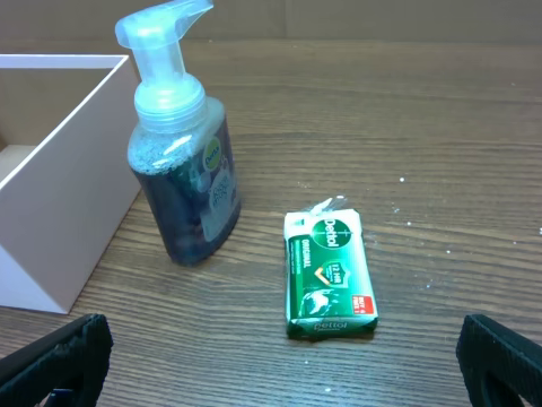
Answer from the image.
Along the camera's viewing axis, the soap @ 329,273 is 23.4 centimetres out.
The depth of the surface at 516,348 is 7.2 centimetres.
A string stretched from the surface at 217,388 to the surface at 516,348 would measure 18.5 centimetres.
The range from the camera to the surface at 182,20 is 19.9 centimetres.
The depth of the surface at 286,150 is 37.2 centimetres.
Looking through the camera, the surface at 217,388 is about 21.7 centimetres away.
